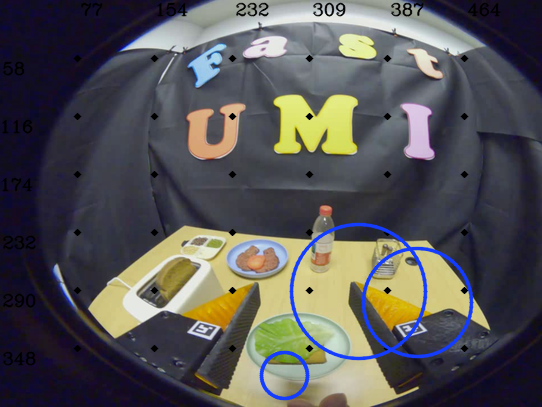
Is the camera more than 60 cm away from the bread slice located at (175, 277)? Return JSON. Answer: {"answer": false}
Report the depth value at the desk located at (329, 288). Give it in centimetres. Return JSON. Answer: {"answer_cm": 43.8}
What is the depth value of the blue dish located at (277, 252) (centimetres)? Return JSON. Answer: {"answer_cm": 61.6}
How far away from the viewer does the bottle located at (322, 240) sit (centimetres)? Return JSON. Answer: {"answer_cm": 47.4}
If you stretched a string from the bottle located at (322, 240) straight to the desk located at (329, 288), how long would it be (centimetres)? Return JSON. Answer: {"answer_cm": 16.3}
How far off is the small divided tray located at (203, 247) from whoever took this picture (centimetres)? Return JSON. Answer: {"answer_cm": 66.3}
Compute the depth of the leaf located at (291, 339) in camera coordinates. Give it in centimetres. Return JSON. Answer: {"answer_cm": 26.5}
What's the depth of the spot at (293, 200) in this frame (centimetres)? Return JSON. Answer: {"answer_cm": 82.3}
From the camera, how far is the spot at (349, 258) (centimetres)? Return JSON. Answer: {"answer_cm": 57.0}
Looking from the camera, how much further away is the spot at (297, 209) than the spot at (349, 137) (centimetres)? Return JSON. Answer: {"answer_cm": 14.9}
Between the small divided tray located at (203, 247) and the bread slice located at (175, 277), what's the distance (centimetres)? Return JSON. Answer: {"answer_cm": 40.6}
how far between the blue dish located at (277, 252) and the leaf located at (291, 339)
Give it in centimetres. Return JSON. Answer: {"answer_cm": 37.0}
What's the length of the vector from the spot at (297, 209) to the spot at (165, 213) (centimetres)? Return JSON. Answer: {"answer_cm": 78.0}
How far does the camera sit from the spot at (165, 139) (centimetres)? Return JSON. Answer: {"answer_cm": 82.6}
